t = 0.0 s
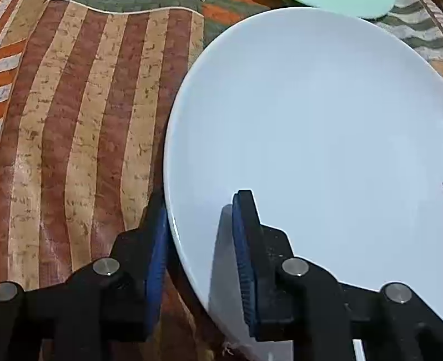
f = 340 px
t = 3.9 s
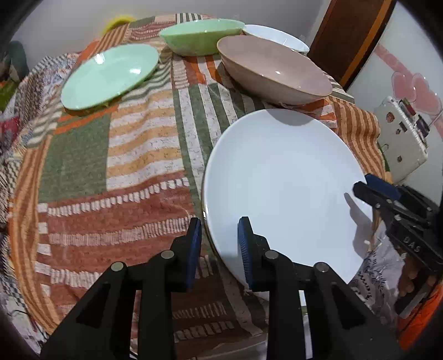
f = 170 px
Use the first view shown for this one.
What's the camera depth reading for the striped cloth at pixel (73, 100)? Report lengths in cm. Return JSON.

{"result_cm": 13.2}

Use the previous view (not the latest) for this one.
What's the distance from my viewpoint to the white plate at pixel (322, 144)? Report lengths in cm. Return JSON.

{"result_cm": 15.9}

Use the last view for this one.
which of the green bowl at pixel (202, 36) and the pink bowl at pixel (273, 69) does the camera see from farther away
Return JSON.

{"result": "pink bowl"}

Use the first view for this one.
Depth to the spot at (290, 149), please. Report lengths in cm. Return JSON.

{"result_cm": 15.2}

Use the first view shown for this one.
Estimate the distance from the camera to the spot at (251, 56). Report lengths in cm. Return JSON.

{"result_cm": 14.8}

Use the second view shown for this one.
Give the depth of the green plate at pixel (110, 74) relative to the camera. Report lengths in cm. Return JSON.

{"result_cm": 20.3}

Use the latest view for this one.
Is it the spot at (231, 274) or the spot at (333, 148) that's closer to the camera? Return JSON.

{"result": "spot at (231, 274)"}

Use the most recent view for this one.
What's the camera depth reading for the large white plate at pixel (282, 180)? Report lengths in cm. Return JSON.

{"result_cm": 15.2}

